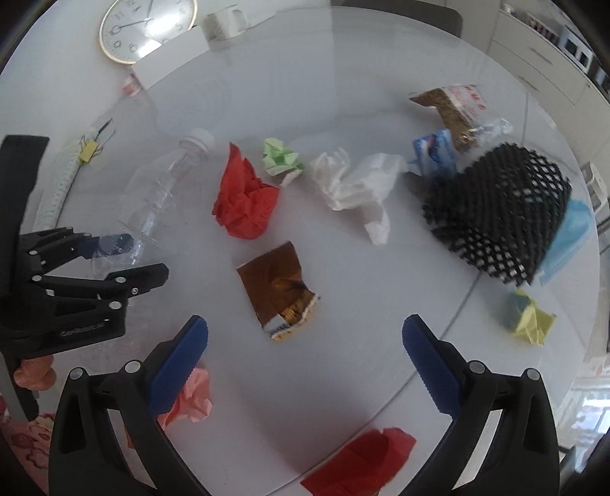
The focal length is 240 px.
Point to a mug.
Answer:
[221,23]

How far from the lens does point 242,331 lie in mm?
169

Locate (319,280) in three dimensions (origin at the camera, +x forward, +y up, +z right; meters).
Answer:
(0.176, -0.022, 0.011)

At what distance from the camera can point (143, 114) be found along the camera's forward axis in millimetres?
309

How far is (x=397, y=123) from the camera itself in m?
0.225

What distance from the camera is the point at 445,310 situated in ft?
0.516

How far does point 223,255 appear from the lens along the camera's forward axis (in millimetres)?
192

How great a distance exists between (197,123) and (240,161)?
7.33 inches

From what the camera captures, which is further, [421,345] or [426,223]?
[426,223]

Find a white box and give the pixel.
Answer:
(171, 57)

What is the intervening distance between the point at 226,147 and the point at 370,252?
19.1 cm

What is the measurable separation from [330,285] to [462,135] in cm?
21.1

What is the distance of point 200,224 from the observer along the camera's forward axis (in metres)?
0.204

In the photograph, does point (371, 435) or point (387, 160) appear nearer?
point (371, 435)

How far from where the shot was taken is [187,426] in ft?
0.472

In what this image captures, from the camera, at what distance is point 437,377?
0.230 ft

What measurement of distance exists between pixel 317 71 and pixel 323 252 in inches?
11.38

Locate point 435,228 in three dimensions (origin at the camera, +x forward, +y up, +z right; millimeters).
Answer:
(179, 20, 113)

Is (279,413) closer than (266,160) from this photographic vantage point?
Yes
